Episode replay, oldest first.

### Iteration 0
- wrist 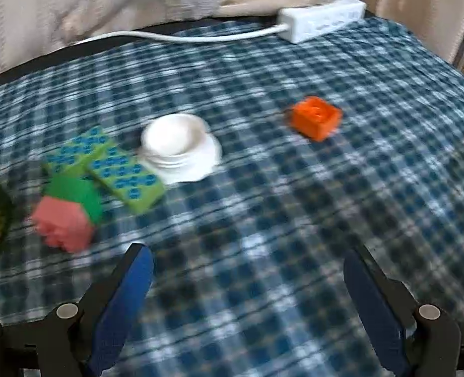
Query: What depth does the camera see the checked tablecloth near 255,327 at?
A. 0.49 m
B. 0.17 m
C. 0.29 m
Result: B
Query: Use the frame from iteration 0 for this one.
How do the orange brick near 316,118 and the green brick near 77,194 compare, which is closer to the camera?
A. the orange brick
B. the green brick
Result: B

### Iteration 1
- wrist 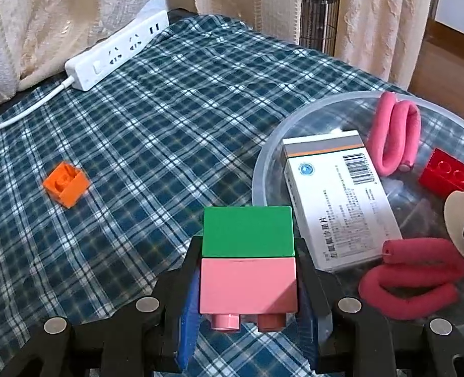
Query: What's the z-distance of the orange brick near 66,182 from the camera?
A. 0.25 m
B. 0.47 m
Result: A
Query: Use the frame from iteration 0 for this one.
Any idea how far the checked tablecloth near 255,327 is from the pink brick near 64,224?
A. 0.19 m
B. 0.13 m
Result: B
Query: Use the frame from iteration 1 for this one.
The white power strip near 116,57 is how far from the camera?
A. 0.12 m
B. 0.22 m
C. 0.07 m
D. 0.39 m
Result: D
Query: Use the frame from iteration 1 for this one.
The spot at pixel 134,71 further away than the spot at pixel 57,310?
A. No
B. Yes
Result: B
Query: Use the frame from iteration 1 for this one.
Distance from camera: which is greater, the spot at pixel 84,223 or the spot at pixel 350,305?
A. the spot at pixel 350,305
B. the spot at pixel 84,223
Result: B
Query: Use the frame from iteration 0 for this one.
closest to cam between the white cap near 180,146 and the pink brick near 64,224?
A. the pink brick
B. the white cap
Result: A
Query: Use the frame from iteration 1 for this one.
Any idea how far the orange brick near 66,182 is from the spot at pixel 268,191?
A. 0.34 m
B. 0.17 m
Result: B
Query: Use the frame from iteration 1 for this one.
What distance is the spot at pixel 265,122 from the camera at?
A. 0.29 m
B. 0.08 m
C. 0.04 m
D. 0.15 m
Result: A
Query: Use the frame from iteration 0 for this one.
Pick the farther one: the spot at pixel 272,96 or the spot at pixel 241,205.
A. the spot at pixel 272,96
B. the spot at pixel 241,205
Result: A
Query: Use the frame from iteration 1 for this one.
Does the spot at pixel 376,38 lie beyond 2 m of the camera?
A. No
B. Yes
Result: A
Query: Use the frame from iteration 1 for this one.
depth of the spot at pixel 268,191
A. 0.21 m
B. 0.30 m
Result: A
